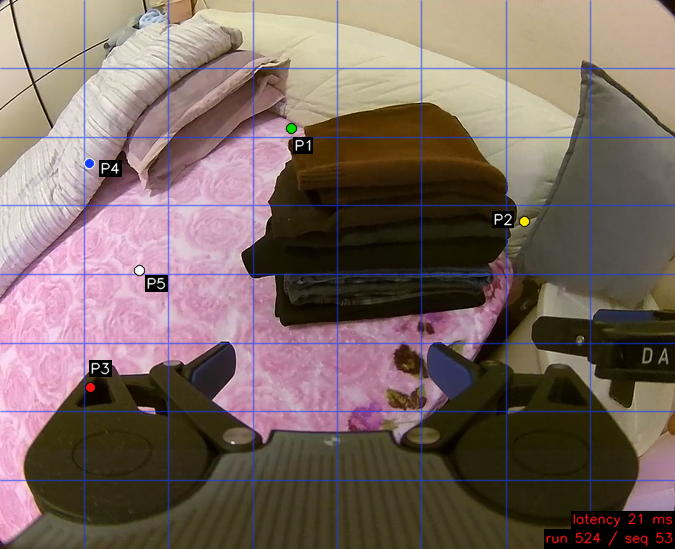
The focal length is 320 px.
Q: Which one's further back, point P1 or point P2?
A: point P1
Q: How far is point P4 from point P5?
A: approximately 332 mm
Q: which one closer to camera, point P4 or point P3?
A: point P3
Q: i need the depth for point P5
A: approximately 521 mm
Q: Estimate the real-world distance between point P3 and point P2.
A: approximately 629 mm
